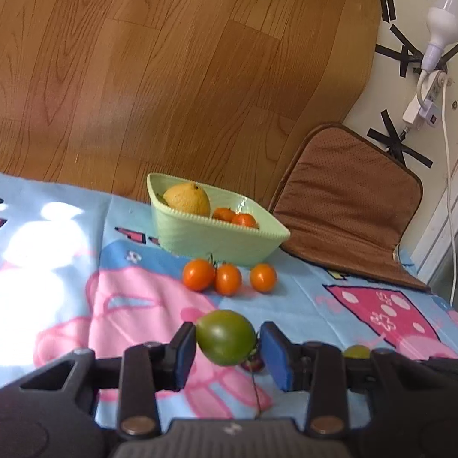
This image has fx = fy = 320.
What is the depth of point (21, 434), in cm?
4.7
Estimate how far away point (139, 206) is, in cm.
44.9
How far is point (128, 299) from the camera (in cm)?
25.2
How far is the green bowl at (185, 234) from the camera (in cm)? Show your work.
True span ≈ 15.7 cm
Edge pixels: (152, 210), (283, 241)
Span in the image = √((283 - 152)² + (241 - 210)²) = 135 px
Depth = focal length · true span / span in the image = 320 · 15.7 / 135 = 37.2 cm
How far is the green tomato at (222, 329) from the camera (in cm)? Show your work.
True span ≈ 2.8 cm
Edge pixels: (213, 311), (239, 363)
Span in the image = √((239 - 213)² + (363 - 311)²) = 58 px
Depth = focal length · true span / span in the image = 320 · 2.8 / 58 = 15.4 cm
